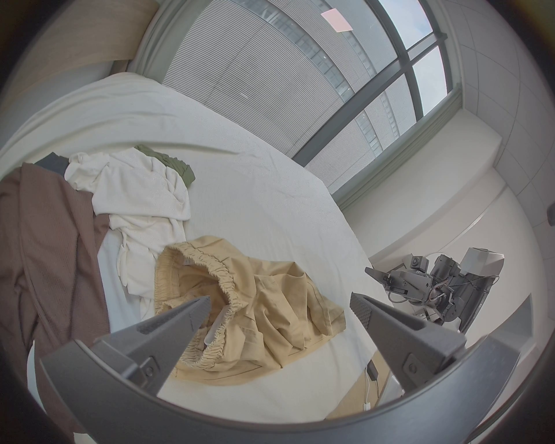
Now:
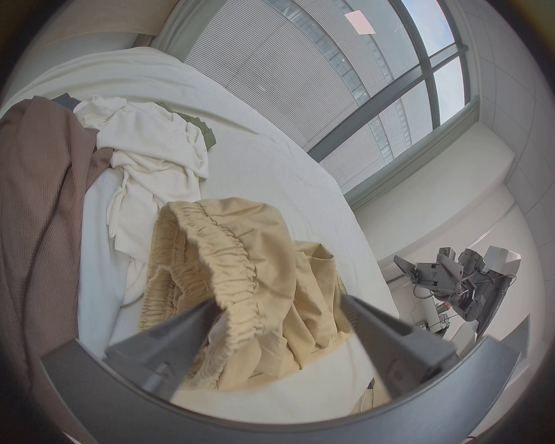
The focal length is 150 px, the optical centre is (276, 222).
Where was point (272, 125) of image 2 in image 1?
[254, 137]
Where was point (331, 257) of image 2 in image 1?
[302, 274]
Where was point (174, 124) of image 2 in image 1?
[154, 174]
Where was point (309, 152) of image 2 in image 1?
[295, 155]
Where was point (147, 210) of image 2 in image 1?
[146, 261]
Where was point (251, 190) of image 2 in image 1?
[231, 218]
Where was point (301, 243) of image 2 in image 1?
[275, 264]
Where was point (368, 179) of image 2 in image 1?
[355, 177]
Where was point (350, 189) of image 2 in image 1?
[340, 186]
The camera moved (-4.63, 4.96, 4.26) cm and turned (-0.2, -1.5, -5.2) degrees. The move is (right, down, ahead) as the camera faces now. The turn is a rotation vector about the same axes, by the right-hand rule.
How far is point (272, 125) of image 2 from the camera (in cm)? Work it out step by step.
In image 1: (254, 137)
Lens distortion: too large to triangulate
Estimated depth ≈ 89.0 cm
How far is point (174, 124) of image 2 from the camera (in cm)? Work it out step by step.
In image 1: (154, 174)
Lens distortion: too large to triangulate
Estimated depth ≈ 19.2 cm
